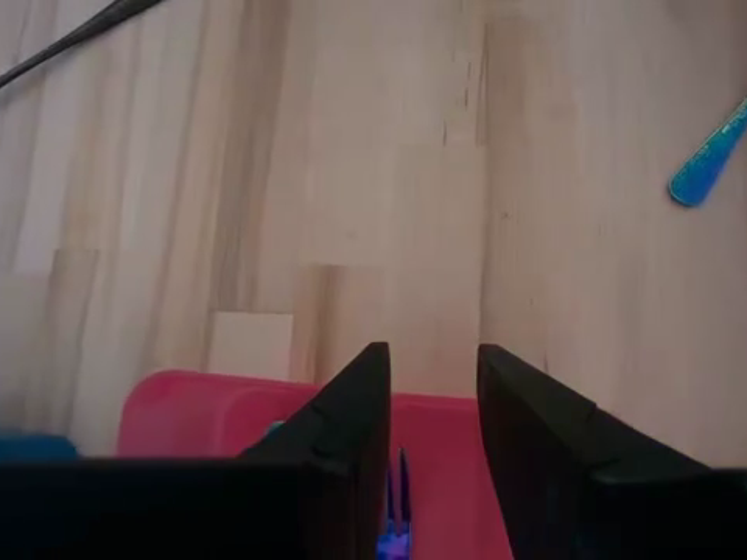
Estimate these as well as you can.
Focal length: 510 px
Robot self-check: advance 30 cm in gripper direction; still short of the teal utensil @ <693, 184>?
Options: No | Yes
No
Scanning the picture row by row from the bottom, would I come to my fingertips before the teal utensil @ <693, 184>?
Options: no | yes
yes
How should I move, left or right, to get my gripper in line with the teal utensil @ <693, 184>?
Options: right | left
right
